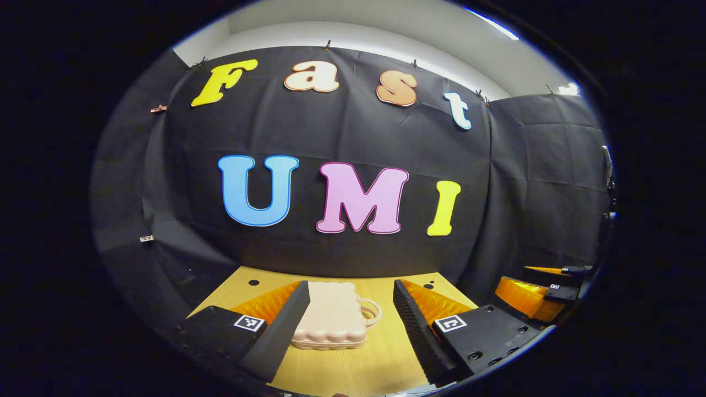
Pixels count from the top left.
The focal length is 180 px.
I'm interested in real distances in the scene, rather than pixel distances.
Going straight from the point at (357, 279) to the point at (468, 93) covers 139 cm.
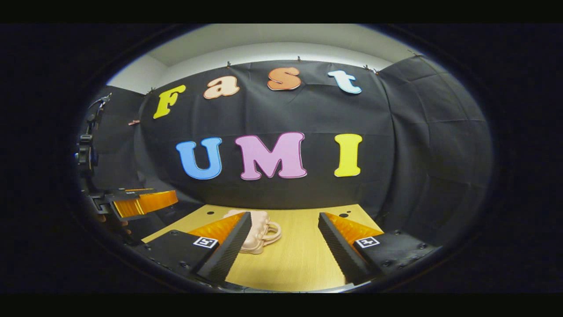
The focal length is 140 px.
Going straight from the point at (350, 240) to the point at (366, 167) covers 80 cm.
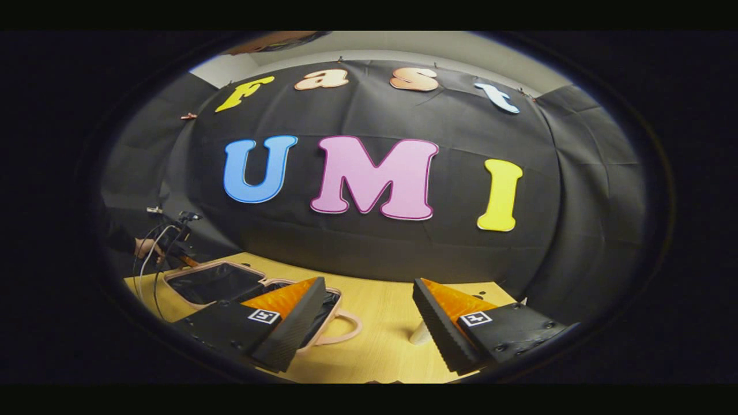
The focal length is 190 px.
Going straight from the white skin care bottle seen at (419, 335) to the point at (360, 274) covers 35 cm.
